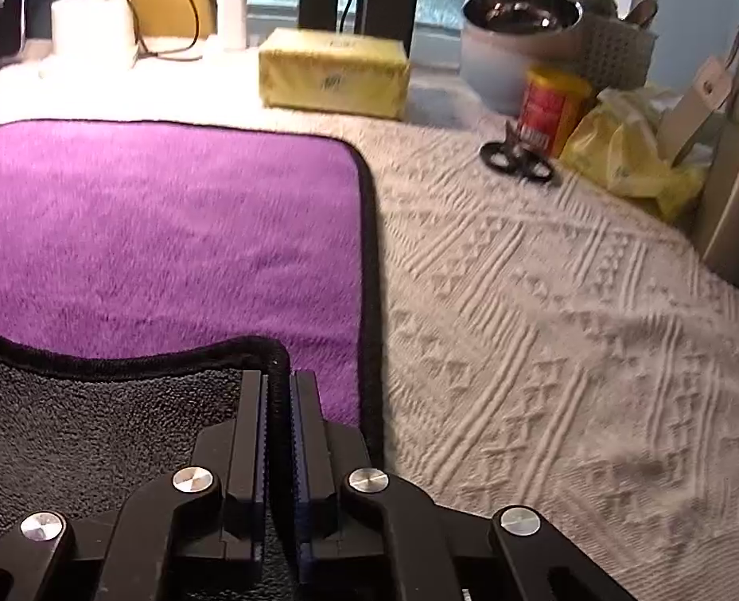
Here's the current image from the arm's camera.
Q: Check whether the spot at (75,13) lies at a greater depth than the spot at (100,225). Return JSON.
A: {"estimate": true}
Q: How far is the spot at (10,161) from me, looking through this camera? Give it in millimeters. Return JSON.
A: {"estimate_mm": 248}
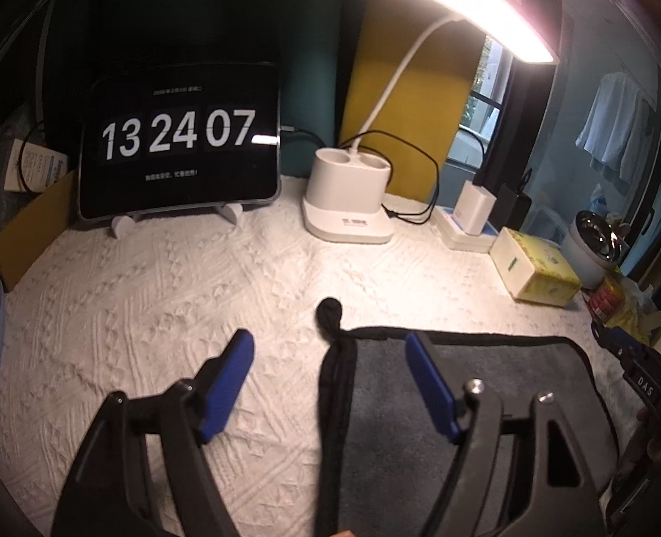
Q: Check whether the spot at (287,389) lies at a greater depth than the spot at (382,475). Return JSON.
A: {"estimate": true}
Q: How far is the spot at (327,388) from me, looking through this camera? Give it in millimeters. Return JSON.
A: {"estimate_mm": 144}
